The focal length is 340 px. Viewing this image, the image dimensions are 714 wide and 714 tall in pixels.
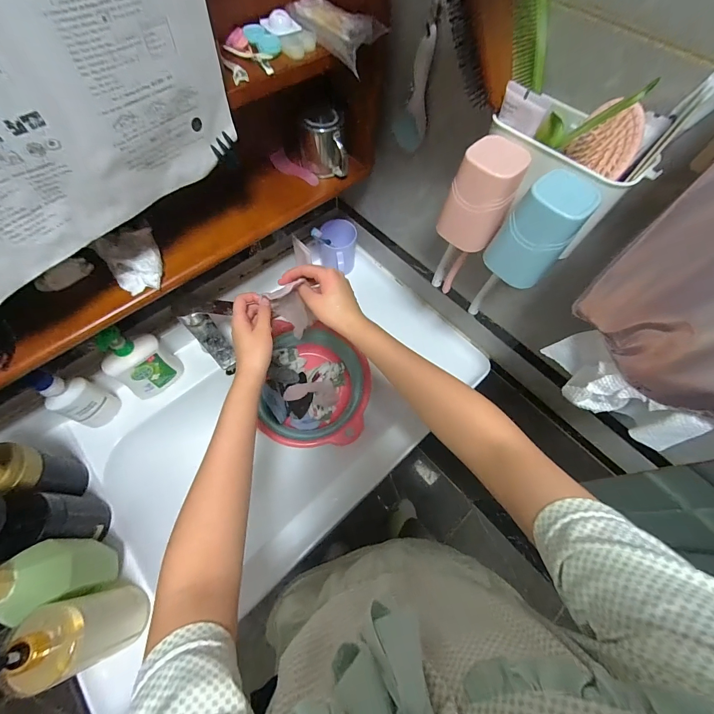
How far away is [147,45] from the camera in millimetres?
263

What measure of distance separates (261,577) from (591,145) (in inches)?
27.43

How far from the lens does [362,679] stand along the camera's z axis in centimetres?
24.2

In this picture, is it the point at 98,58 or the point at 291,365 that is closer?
the point at 98,58

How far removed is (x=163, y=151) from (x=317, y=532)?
58.2 cm

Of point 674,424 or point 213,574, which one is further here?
point 674,424

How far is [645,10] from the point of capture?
0.898ft

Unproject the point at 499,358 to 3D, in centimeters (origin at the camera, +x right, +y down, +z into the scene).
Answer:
(29.0, 0.0, 70.1)

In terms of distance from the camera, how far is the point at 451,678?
236 mm

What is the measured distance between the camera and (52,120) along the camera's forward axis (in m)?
0.25

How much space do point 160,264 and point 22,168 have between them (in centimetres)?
18.6

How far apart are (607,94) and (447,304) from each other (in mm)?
434

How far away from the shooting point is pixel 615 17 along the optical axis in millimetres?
286

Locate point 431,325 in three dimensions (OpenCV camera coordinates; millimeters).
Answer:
(168, -74, 773)

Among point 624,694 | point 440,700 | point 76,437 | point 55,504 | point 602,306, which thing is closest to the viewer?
point 624,694

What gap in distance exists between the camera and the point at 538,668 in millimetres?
207

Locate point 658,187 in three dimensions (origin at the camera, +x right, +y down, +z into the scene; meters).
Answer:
(0.296, -0.167, 0.335)

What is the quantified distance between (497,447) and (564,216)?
21.7cm

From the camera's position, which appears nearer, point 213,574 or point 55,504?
point 213,574

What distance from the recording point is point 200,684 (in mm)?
223

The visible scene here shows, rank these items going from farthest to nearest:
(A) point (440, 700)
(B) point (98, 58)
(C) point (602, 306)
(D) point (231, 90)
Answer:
(D) point (231, 90) > (C) point (602, 306) > (B) point (98, 58) > (A) point (440, 700)

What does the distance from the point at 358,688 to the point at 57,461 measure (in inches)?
23.17

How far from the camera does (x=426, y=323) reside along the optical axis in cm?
78.0
